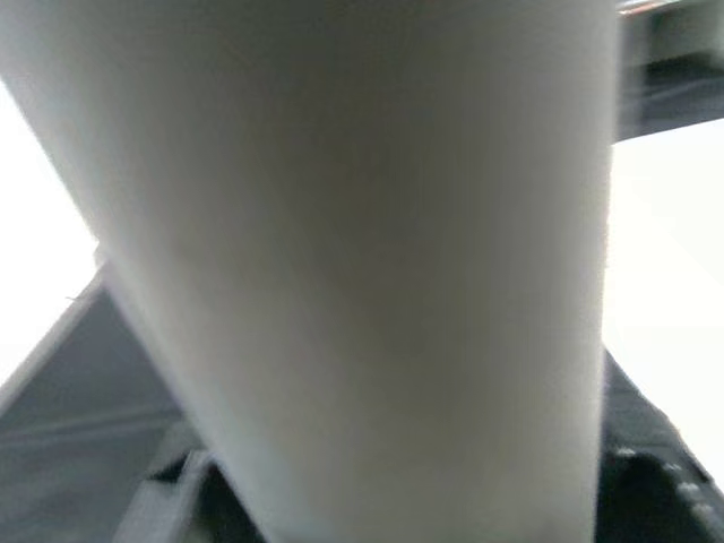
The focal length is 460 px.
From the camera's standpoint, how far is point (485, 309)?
5.3 cm

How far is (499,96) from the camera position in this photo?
50mm

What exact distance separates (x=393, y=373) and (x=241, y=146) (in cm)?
3.1

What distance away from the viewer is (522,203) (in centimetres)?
5.1

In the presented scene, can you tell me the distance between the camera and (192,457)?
0.064m

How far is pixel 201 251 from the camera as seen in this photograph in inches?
2.10

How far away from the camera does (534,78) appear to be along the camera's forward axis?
0.161 ft

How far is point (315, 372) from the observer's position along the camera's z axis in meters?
0.056

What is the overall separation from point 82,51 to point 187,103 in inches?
0.43

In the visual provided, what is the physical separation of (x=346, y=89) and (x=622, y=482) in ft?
0.197

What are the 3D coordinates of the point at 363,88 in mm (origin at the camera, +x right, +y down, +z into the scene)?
(0, -18, 48)

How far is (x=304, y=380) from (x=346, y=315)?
1.0 cm

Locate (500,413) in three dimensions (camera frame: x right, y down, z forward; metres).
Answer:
(0.017, 0.018, 0.057)

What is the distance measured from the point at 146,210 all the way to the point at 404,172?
29mm

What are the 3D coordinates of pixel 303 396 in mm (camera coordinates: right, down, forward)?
(-7, 16, 58)

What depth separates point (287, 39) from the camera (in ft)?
0.146

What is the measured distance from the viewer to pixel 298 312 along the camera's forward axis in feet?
0.176
